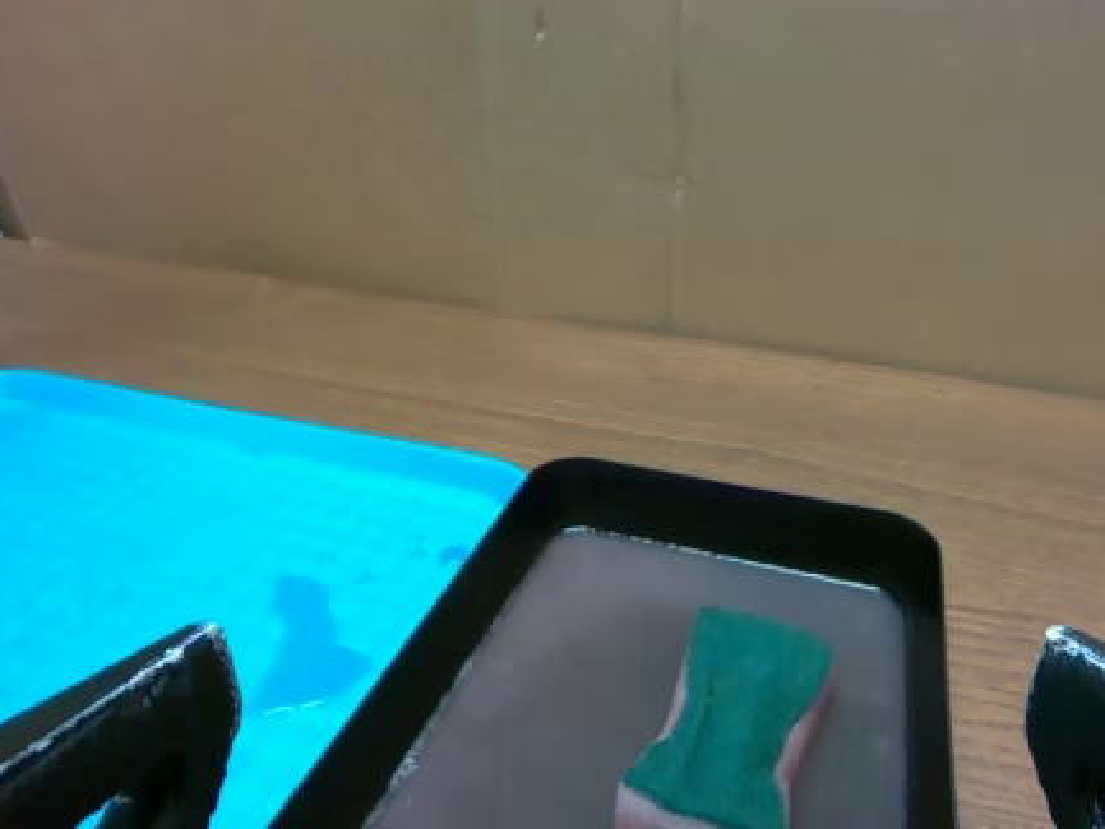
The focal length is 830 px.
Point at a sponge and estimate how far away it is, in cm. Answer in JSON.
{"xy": [713, 776], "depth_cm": 26.1}
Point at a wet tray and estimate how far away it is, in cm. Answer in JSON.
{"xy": [496, 735], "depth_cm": 30.4}
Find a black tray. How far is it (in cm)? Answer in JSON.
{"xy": [858, 547], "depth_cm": 37.7}
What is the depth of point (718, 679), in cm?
29.7
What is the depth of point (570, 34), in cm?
57.8
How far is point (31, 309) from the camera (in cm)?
67.7
